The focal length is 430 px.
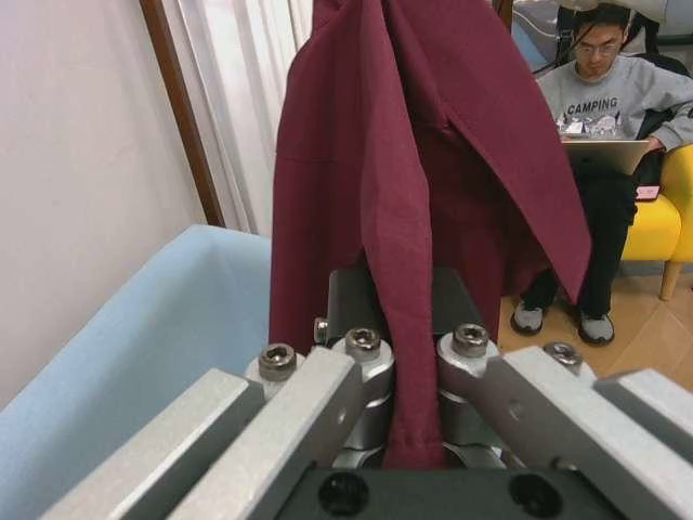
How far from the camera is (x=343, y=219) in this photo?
0.717 ft

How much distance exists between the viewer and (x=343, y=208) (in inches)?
8.53

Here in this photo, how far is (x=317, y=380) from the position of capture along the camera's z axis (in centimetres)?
10.2

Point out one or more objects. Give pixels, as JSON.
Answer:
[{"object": "seated person", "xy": [615, 200]}, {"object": "cloth", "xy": [412, 217]}]

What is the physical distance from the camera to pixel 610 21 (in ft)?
4.933

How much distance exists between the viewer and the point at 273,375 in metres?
0.116

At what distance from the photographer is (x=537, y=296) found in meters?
1.828
